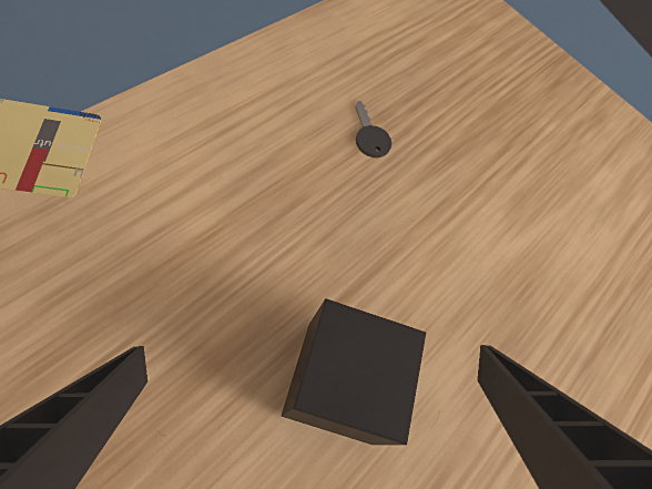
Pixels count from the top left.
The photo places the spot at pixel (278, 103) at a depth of 27 centimeters.
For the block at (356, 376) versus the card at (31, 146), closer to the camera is the block.
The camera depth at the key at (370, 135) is 27 centimeters.
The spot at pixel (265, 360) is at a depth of 20 centimeters.
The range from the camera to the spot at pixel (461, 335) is 23 centimeters.
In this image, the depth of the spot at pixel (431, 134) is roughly 29 centimeters.
